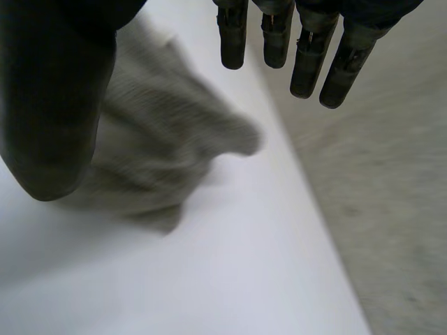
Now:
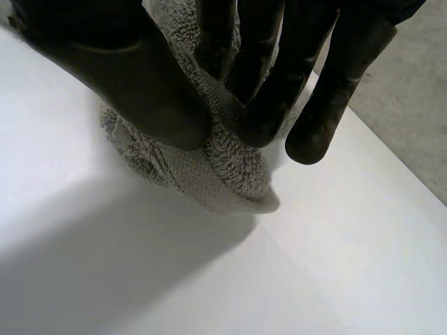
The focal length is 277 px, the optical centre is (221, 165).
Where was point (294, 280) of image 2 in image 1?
out of view
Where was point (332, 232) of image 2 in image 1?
out of view
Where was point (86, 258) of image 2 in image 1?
out of view
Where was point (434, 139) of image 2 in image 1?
[397, 302]
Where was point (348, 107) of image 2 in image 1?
[327, 233]
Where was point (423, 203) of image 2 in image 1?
out of view
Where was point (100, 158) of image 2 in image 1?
out of view
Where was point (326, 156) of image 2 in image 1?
[273, 310]
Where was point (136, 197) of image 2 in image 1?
out of view
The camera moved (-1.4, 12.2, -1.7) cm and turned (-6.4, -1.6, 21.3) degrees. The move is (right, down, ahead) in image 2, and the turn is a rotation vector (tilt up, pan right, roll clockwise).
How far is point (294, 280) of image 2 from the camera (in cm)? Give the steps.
In image 1: out of view, so can't triangulate
Depth by eye ~ 22.5 cm
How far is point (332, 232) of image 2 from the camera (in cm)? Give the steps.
In image 1: out of view, so can't triangulate
Depth by eye ~ 29.1 cm
